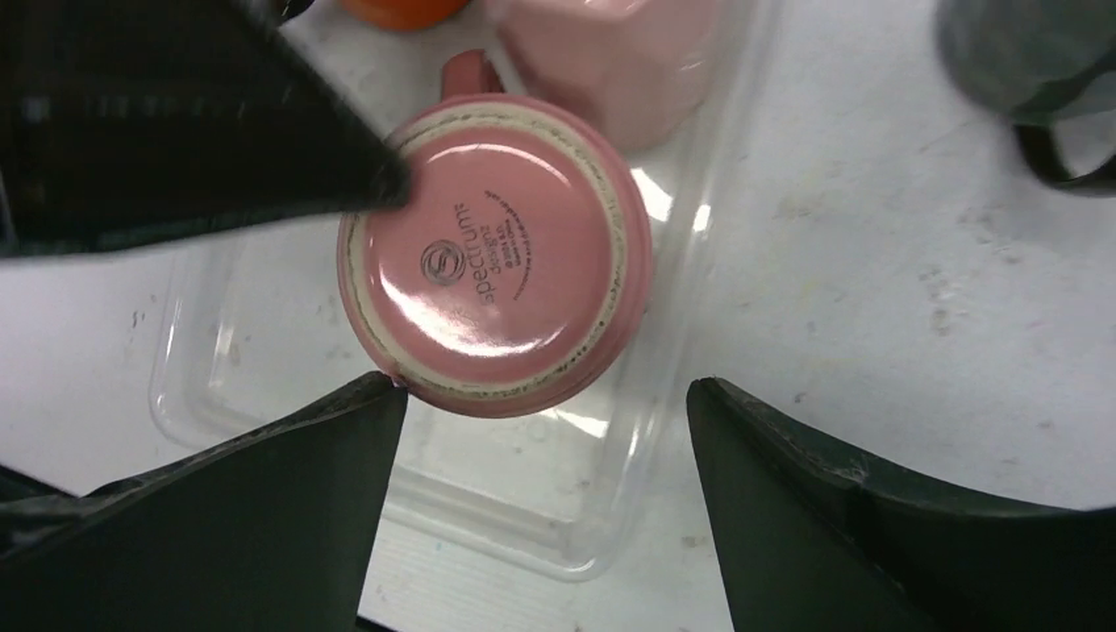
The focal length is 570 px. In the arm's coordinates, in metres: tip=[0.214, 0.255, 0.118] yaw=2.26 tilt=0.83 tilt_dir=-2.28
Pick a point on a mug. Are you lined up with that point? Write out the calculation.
Mug: at (494, 277)
Spot straight below the gripper: (542, 385)
Offset right in the image ~ -0.011 m
Offset up in the image ~ 0.027 m
Image right, in the arm's axes = (cos(yaw), sin(yaw)) = (cos(2.26), sin(2.26)) = (-0.636, 0.772)
Image up, in the arm's axes = (-sin(yaw), cos(yaw)) = (-0.772, -0.636)
Move = offset right * image right + offset up * image up = -0.011 * (-0.636, 0.772) + 0.027 * (-0.772, -0.636) = (-0.014, -0.026) m
Target = tip + move = (0.214, 0.255) + (-0.014, -0.026) = (0.200, 0.229) m
Distance to move = sqrt((-0.014)**2 + (-0.026)**2) = 0.030 m
Lined up (within 0.02 m)? 0.030 >= 0.02, so no
